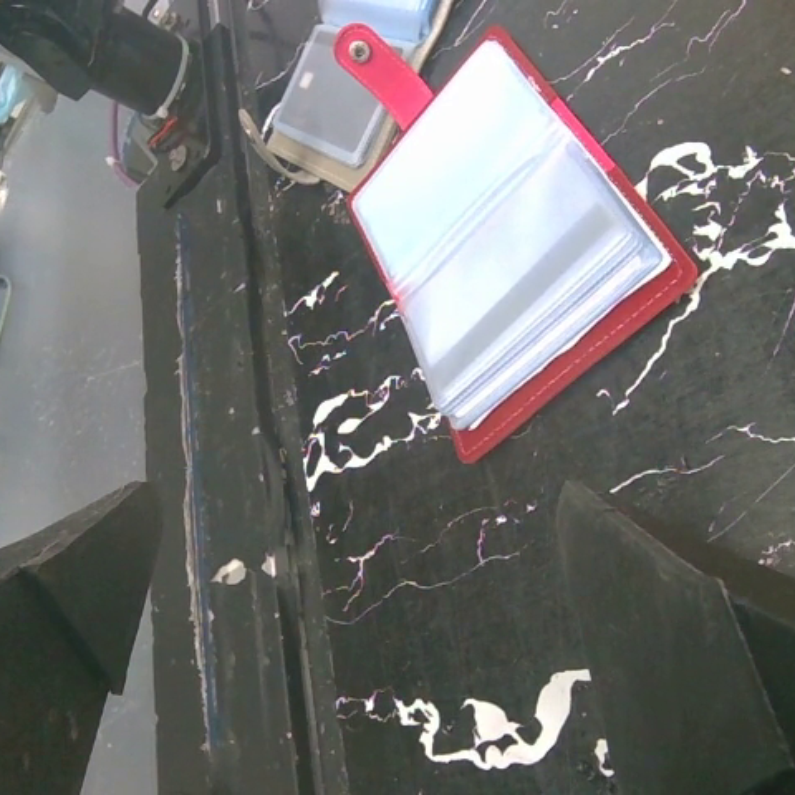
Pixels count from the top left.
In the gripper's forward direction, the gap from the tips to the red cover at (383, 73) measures 243 mm.
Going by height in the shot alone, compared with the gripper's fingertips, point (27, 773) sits lower.
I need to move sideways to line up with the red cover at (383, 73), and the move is 12 mm to the right.
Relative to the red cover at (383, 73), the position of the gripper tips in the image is lower.
